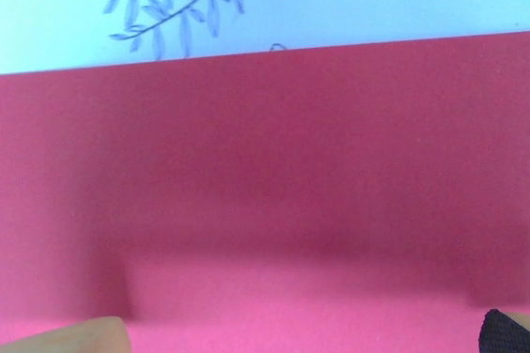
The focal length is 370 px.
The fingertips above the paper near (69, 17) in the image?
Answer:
no
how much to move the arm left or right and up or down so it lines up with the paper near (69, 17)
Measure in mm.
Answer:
left: 55 mm and up: 73 mm
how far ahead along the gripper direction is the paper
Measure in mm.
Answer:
23 mm
